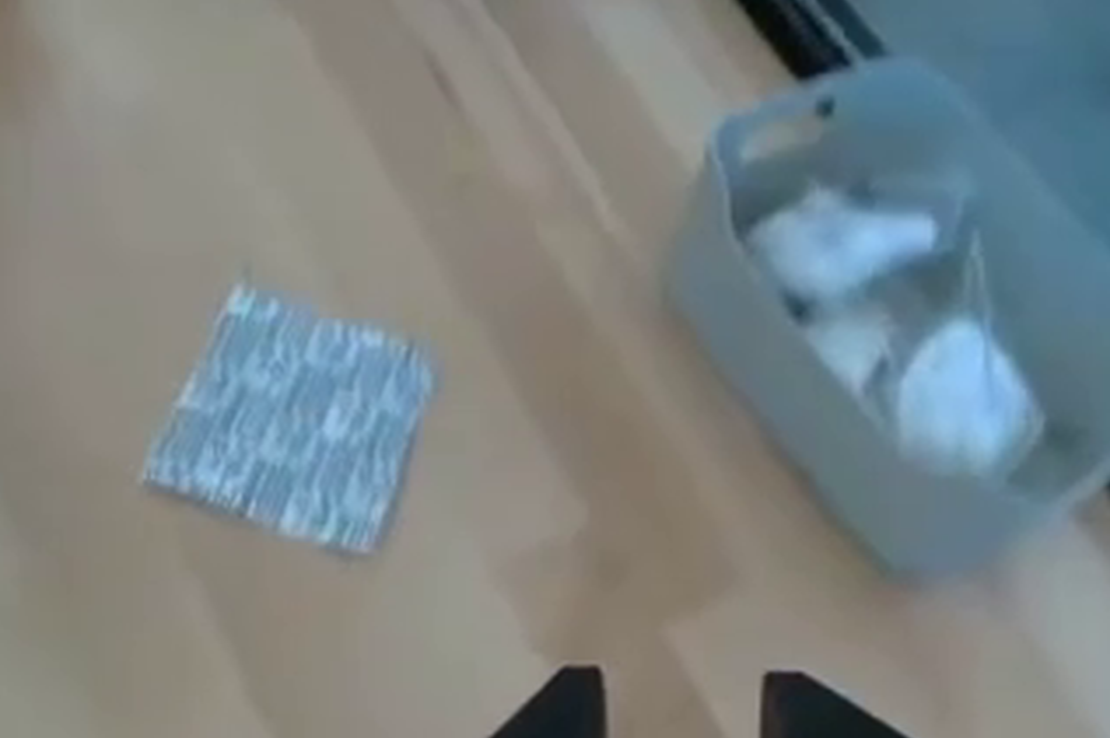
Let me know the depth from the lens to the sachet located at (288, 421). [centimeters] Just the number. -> 41.0
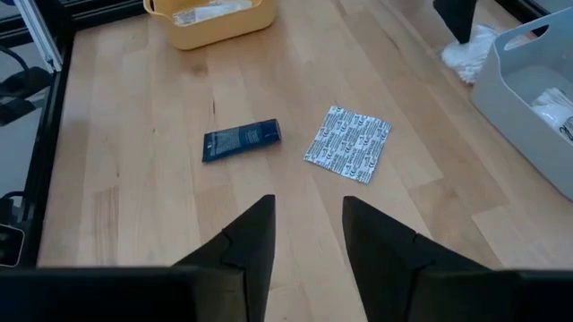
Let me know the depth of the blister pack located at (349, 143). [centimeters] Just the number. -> 36.0
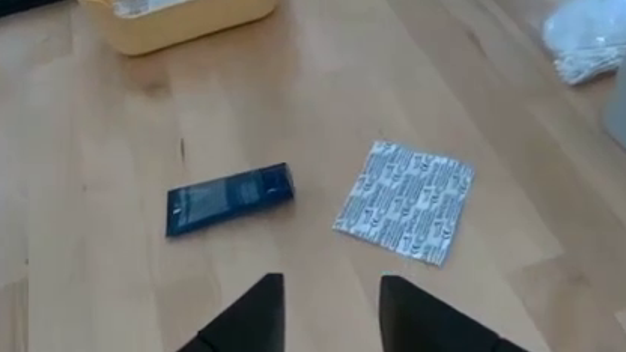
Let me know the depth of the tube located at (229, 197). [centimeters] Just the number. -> 36.8
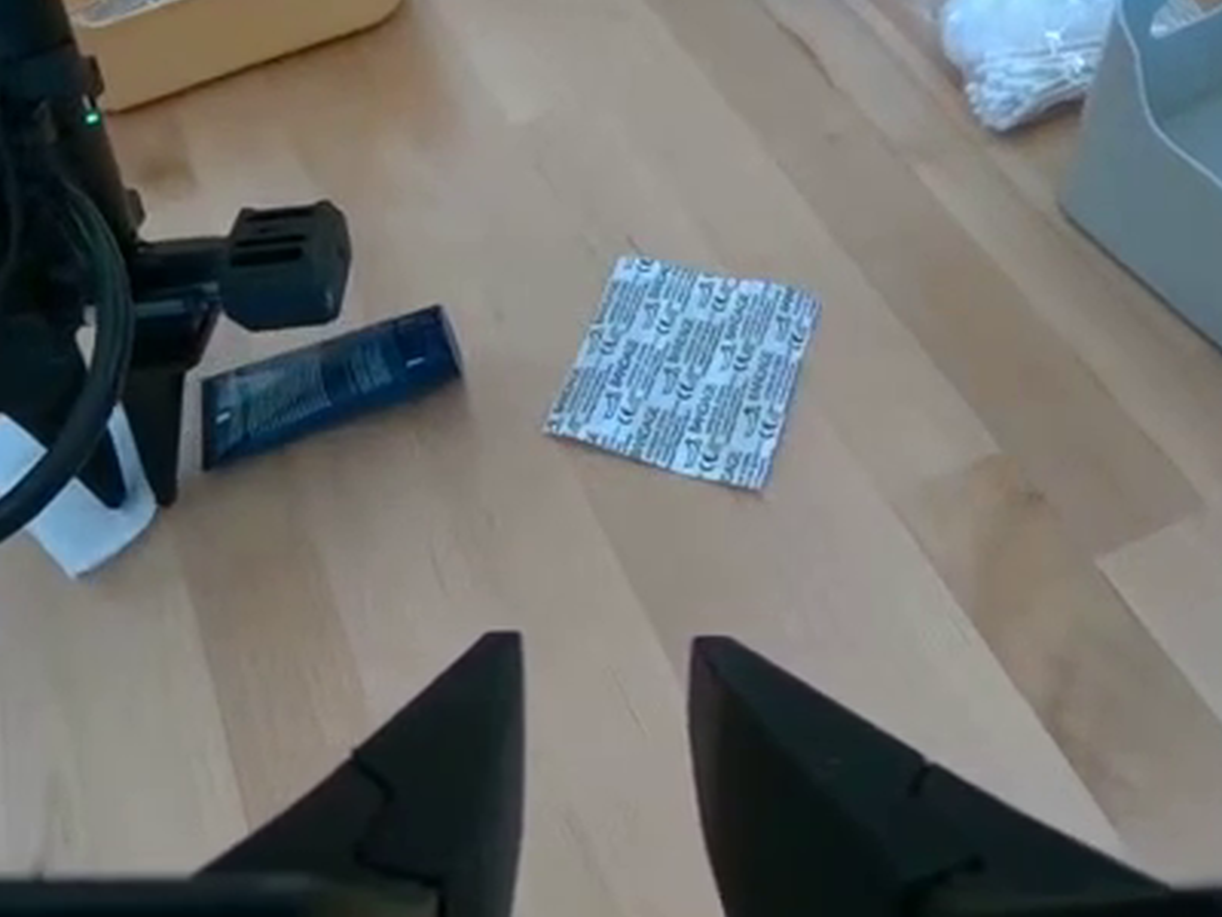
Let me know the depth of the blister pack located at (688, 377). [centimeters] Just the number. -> 37.1
